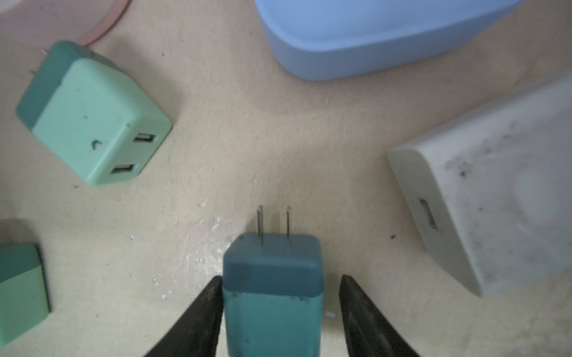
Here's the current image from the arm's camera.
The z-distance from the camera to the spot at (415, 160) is 0.07 metres.
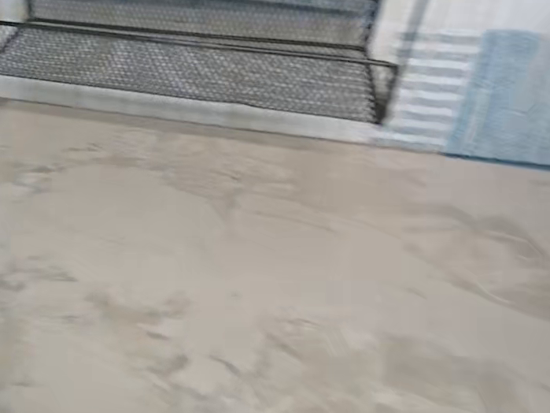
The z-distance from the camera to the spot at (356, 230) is 0.45 metres.
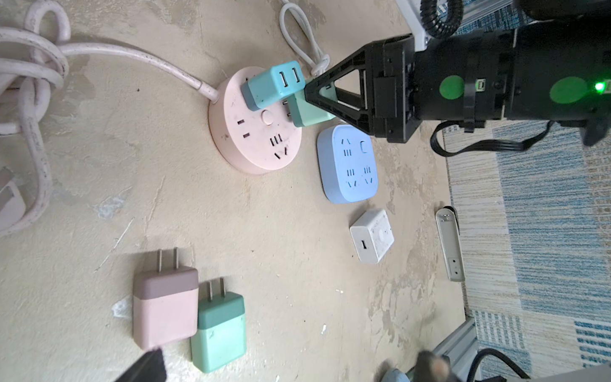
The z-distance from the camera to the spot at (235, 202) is 0.28 metres.
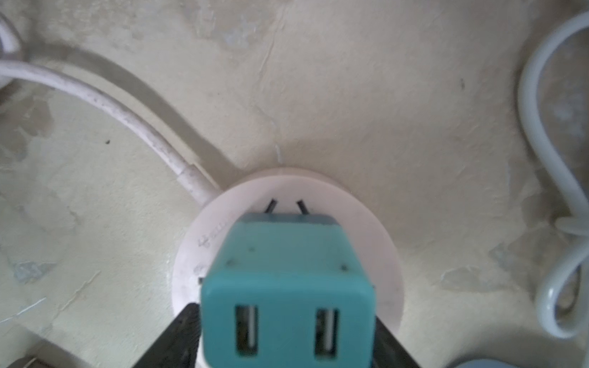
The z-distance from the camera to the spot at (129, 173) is 0.12 metres.
